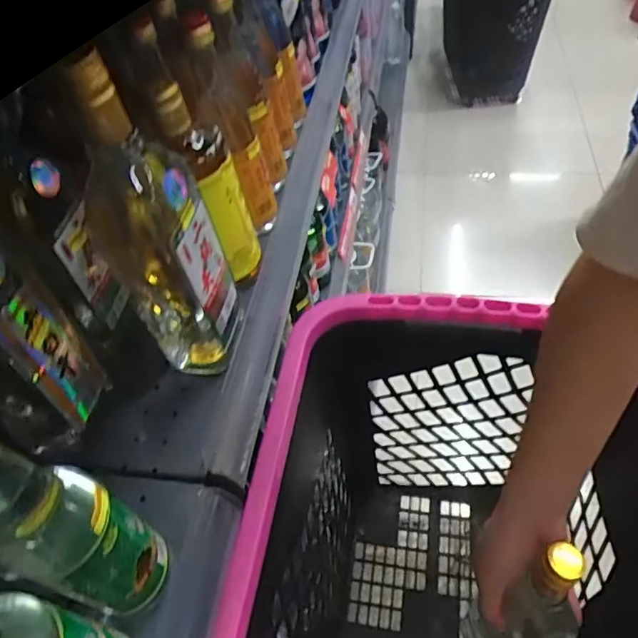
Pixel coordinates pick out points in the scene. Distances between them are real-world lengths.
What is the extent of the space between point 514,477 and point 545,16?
1.754 m

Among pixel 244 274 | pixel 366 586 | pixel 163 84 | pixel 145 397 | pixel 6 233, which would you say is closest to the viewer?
pixel 6 233

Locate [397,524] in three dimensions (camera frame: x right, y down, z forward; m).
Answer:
(0.130, 0.339, 0.865)

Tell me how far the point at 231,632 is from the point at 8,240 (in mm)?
339

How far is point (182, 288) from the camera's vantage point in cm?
39.1

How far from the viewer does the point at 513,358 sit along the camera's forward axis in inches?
23.97

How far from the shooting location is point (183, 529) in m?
0.382

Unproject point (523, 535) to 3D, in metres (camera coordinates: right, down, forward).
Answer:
(0.180, 0.191, 0.463)

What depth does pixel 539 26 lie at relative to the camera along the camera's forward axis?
5.686ft

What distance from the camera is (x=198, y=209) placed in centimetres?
39.3

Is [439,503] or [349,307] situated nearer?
[349,307]

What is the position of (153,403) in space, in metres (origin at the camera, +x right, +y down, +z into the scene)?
(-0.140, 0.071, 0.445)

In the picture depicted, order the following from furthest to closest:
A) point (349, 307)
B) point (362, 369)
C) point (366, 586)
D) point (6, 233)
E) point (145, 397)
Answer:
point (366, 586) > point (362, 369) > point (349, 307) > point (145, 397) > point (6, 233)

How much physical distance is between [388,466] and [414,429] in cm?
11.9

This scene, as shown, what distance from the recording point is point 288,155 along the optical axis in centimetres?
65.7

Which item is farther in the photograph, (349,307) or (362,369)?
(362,369)

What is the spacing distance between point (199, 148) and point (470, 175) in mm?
1863

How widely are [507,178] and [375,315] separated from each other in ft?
6.408

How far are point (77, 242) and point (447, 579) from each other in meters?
0.723

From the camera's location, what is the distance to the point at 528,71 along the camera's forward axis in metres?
1.920

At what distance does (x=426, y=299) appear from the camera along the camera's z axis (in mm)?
579

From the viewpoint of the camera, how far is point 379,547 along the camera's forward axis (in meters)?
0.854

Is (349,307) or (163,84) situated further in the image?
(349,307)
